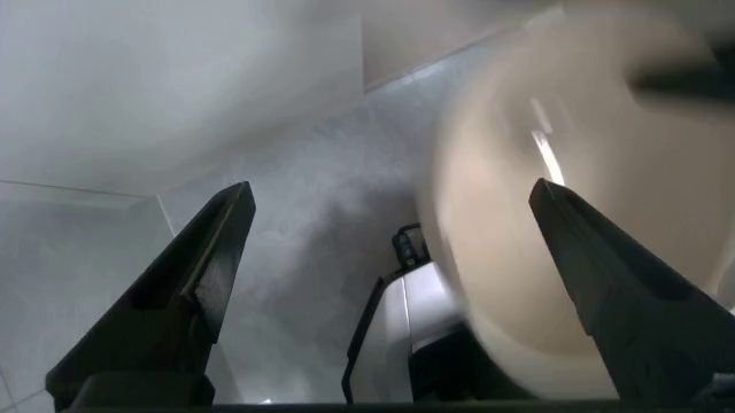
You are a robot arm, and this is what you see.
- estimated depth of the spot at 41,295 (inches): 16
- 3D distance between the spot at 9,319 and the spot at 257,62 (inches): 14
- the spot at 8,251 distance from viewpoint (inches): 15
- front-most of the spot at 257,62, the spot at 362,209: spot at 257,62
- distance camera to the spot at 30,65 (inches): 9
